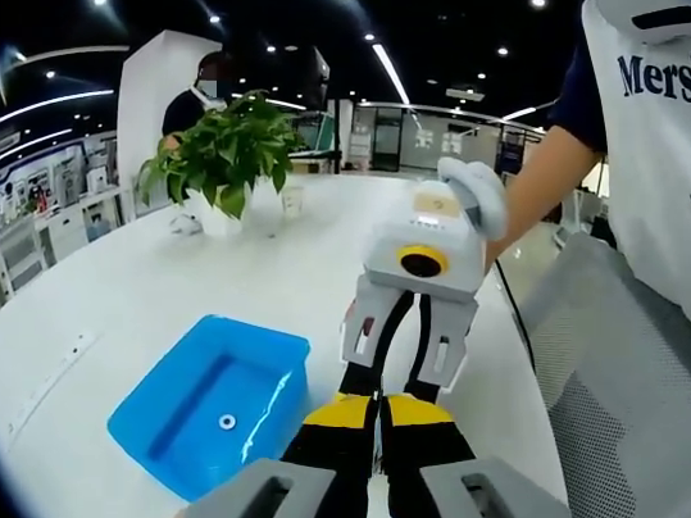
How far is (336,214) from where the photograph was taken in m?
0.806

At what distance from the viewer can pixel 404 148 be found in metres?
5.668

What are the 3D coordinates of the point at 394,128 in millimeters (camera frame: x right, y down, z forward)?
(1025, -2943, 5518)

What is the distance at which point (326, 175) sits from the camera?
66.93 inches

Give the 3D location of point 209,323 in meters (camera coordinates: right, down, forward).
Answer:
(-0.143, 0.065, 0.251)

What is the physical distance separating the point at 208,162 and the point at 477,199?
0.529 metres

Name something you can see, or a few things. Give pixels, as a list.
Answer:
- potted plant (223, 158)
- mesh chair (626, 390)

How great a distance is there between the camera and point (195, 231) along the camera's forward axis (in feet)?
2.177

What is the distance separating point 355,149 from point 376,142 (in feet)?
1.599

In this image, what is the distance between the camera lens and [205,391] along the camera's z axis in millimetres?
220

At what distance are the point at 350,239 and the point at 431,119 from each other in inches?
233.19

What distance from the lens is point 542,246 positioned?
2.784m

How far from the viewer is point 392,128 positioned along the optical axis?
552.4 cm

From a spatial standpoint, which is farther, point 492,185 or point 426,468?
point 492,185

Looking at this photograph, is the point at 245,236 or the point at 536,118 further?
the point at 536,118

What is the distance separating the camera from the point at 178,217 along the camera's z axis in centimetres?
65.4

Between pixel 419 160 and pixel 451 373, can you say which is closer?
pixel 451 373

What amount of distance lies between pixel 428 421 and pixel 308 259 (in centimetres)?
44.5
